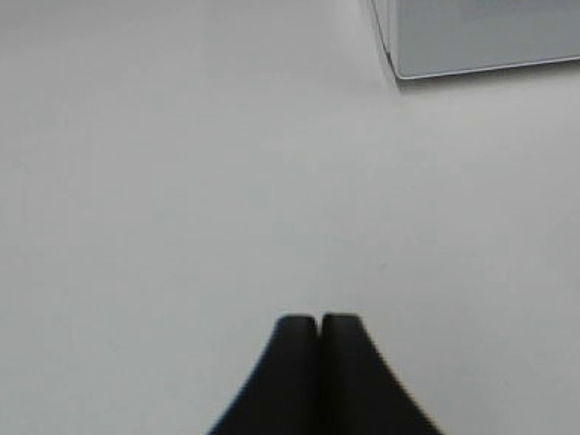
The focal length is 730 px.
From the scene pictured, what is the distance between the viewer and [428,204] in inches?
17.66

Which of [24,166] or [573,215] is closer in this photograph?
[573,215]

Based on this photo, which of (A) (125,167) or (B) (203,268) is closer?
(B) (203,268)

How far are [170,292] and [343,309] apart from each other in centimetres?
10.0

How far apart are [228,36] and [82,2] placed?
0.143 m

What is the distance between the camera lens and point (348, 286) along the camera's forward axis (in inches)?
16.44

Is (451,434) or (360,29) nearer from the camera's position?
(451,434)

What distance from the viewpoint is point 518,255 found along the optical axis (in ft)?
1.375

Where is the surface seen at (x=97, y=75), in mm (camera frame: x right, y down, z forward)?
(-146, -109, 563)

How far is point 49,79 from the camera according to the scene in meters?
0.564

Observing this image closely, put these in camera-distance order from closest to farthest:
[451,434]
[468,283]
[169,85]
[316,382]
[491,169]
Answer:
[316,382] < [451,434] < [468,283] < [491,169] < [169,85]

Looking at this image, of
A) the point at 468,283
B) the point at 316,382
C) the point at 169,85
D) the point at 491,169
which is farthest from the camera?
the point at 169,85

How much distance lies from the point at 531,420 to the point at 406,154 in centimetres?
18.7

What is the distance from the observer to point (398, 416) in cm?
8.7

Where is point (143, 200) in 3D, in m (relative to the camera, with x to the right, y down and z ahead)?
(-0.094, -0.011, 0.476)

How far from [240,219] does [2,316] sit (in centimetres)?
14.6

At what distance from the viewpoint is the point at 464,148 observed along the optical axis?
475mm

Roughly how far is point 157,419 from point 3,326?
11.2 centimetres

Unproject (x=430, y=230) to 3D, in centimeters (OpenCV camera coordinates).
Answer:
(8.4, 0.8, 43.6)

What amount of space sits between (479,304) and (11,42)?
1.404ft

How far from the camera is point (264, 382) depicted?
95 millimetres

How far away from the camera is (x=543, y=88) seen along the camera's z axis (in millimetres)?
502

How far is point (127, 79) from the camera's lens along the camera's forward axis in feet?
1.821
